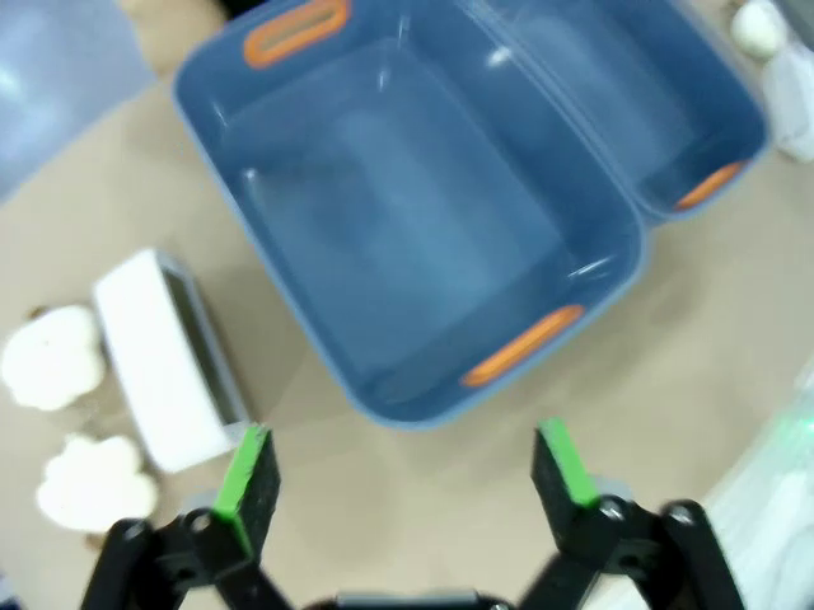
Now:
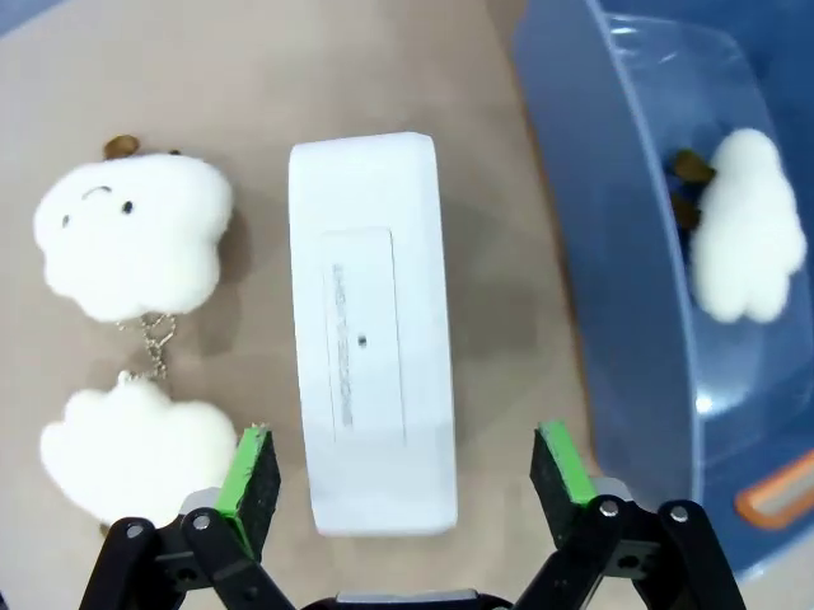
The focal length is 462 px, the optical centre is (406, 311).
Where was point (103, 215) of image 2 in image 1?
[34, 350]
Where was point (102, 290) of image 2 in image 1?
[45, 390]
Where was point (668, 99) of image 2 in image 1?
[344, 129]
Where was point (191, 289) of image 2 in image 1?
[87, 373]
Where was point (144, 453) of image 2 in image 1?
[90, 474]
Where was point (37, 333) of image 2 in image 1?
[25, 440]
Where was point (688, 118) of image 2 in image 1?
[365, 133]
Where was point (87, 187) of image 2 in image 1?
[22, 339]
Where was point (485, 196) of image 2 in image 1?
[234, 258]
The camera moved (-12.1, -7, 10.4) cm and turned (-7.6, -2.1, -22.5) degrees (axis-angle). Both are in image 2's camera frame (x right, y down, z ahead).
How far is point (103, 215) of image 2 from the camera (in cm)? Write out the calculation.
Match in image 1: (34, 350)
Lens distortion: too large to triangulate
Depth by eye ≈ 15.4 cm
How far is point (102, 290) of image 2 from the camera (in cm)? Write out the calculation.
Match in image 1: (45, 390)
Lens distortion: too large to triangulate
Depth by eye ≈ 15.8 cm
